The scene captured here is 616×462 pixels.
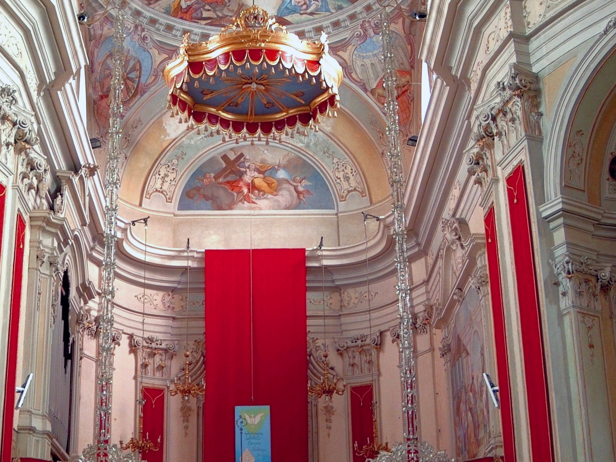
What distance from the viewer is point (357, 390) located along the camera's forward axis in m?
21.3

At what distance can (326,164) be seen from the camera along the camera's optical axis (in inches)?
918

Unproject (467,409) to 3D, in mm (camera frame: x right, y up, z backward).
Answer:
(2694, -3017, -16898)

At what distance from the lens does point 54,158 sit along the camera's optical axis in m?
16.3

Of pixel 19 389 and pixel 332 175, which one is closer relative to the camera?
pixel 19 389

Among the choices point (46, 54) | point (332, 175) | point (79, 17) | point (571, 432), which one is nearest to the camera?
point (571, 432)

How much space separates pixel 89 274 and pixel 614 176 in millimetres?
11082

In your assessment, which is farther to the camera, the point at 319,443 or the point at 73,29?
the point at 319,443

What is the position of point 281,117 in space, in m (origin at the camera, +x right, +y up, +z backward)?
(-0.47, 1.95, -17.47)

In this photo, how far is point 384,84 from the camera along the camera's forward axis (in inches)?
807

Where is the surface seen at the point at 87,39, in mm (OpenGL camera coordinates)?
(-4444, 3861, -20144)

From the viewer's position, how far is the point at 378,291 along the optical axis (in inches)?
863

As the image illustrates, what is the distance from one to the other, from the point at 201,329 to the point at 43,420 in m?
7.84

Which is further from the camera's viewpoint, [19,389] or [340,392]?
[340,392]

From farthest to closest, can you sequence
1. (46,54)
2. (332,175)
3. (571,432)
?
1. (332,175)
2. (46,54)
3. (571,432)

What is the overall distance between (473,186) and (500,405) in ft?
13.0

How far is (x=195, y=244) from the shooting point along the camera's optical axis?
22.8 m

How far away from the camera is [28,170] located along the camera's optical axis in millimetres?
14304

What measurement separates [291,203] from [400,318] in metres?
6.23

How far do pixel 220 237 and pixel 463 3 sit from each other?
9.69 m

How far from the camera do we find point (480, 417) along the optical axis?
1580cm

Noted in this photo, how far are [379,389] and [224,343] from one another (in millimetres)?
3410

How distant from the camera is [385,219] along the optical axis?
21.4 m
